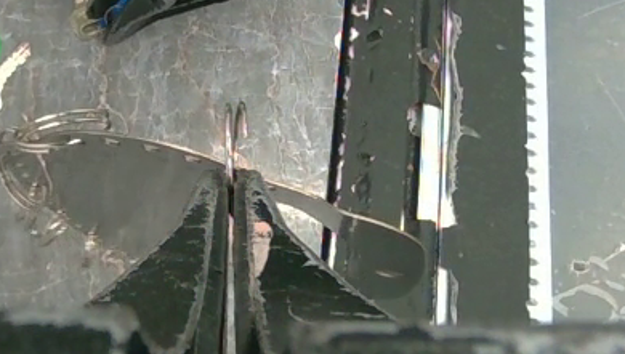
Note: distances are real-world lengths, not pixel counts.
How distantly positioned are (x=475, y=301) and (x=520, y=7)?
0.191 m

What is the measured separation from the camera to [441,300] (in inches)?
15.28

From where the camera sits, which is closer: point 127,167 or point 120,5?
point 120,5

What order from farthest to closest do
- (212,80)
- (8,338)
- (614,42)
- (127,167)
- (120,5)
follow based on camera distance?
1. (614,42)
2. (212,80)
3. (127,167)
4. (120,5)
5. (8,338)

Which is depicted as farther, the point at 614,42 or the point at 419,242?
the point at 614,42

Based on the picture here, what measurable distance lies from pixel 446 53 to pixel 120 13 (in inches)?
7.89

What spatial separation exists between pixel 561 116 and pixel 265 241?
37.0 centimetres

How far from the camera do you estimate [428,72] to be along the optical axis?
424 millimetres

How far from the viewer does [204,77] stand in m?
0.390

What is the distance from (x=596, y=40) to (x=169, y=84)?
27.7 centimetres

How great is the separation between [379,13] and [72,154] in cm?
20.3

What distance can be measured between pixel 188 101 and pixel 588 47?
261 millimetres

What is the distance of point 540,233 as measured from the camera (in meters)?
0.415

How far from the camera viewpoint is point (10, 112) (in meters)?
0.357

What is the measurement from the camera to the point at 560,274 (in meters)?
0.411

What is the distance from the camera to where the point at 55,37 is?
0.373 metres

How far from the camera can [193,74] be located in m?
0.389

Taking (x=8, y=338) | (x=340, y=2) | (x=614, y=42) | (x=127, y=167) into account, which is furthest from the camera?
(x=614, y=42)

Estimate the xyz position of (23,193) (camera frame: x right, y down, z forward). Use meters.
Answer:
(-0.150, 0.009, 0.349)

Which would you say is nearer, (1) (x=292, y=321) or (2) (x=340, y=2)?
(1) (x=292, y=321)

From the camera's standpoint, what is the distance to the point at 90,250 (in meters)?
0.352

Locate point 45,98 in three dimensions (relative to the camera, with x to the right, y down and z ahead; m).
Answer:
(-0.146, -0.043, 0.364)

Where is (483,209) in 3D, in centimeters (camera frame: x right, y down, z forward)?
(9.5, 1.7, 40.8)
